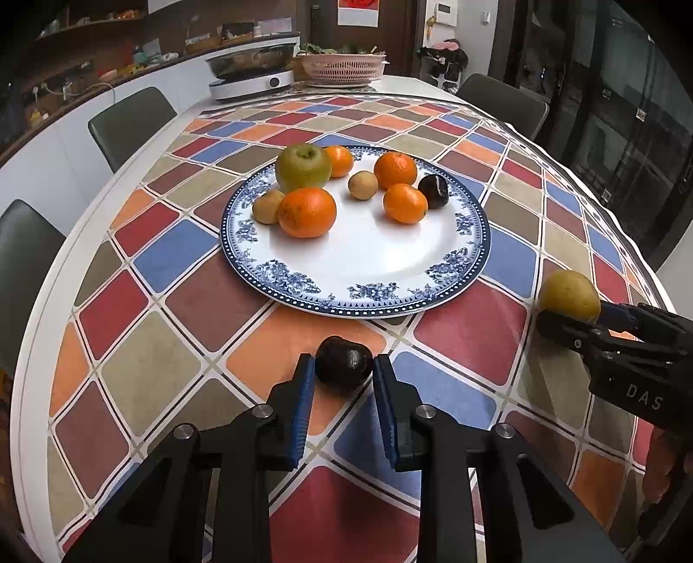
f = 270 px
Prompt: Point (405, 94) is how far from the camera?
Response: Roughly 55.2 centimeters

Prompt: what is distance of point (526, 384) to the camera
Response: Roughly 12.7 centimeters

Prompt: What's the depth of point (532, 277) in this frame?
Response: Roughly 17.6 centimeters

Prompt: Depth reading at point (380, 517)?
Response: Roughly 9.1 centimeters

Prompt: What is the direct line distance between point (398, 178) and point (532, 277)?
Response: Roughly 14.1 centimeters

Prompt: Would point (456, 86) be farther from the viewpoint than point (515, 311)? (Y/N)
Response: Y

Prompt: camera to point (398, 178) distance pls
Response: Roughly 21.2 centimeters

